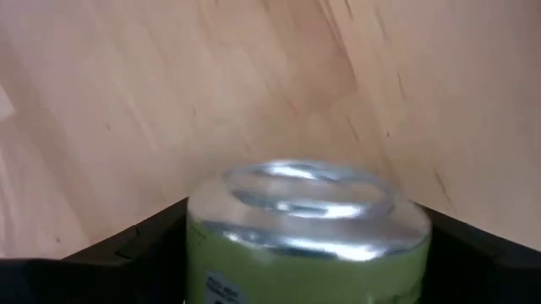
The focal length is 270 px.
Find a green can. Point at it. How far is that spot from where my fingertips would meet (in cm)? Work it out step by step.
Where the fingertips would meet: pixel (295, 200), depth ≈ 10.9 cm
Green can: pixel (308, 236), depth ≈ 6.8 cm
Ahead = object depth − fingertip depth = 6.8 − 10.9 = -4.1 cm
Right of the fingertips ≈ 0.0 cm
Down from the fingertips ≈ 0.2 cm
Straight-line distance = √(ahead² + right² + down²) = √((-4.1)² + 0.0² + 0.2²) = 4.1 cm
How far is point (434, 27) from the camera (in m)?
0.10
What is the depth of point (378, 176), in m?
0.11
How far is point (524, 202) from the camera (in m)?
0.10
